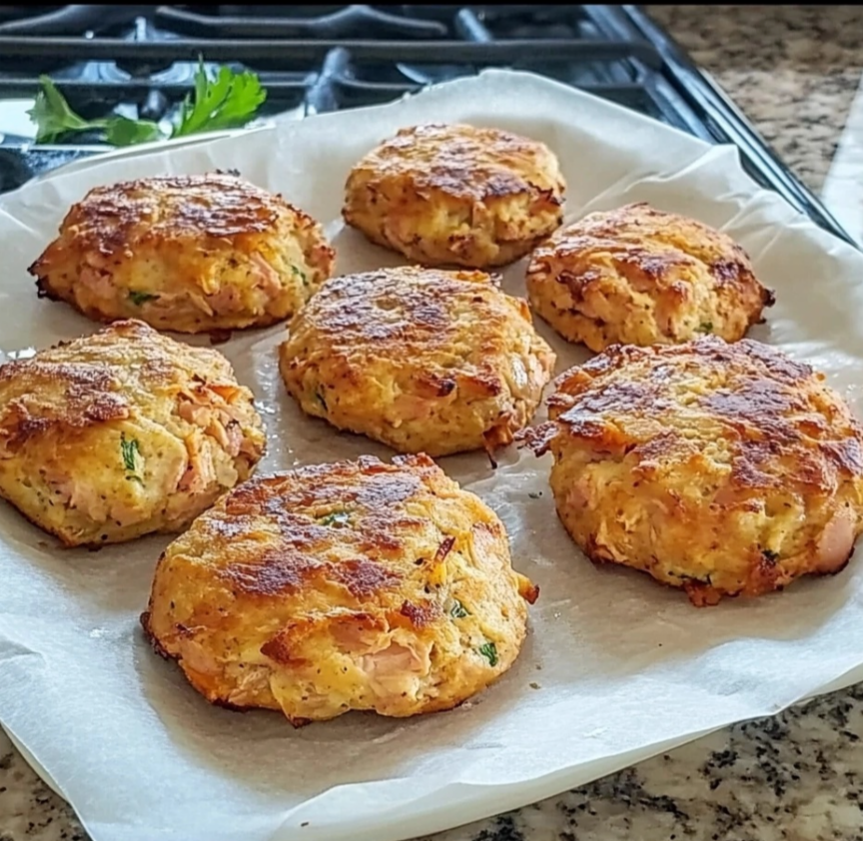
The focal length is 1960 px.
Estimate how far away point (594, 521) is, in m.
0.496
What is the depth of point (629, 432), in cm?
50.2
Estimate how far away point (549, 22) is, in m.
0.807
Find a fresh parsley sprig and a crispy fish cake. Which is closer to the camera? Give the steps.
Fresh parsley sprig: at (193, 113), depth ≈ 66.4 cm
Crispy fish cake: at (342, 593), depth ≈ 45.2 cm
Compare the depths: 45.2 < 66.4
Answer: crispy fish cake
